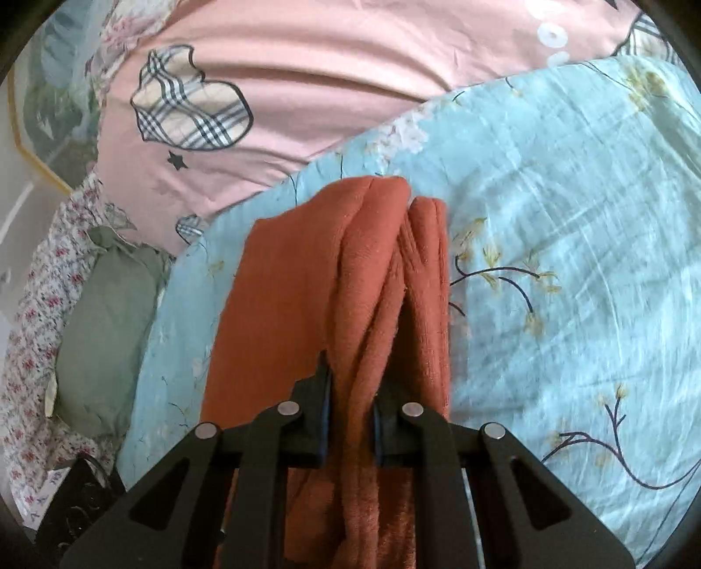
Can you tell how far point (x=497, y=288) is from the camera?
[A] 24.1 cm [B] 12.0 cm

B

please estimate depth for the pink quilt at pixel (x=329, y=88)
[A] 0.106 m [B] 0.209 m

B

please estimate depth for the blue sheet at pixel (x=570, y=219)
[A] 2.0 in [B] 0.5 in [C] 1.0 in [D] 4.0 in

D

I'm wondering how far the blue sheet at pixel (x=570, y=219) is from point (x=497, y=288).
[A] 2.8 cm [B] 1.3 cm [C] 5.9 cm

C

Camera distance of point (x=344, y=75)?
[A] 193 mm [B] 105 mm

A

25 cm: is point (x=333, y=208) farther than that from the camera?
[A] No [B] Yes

A

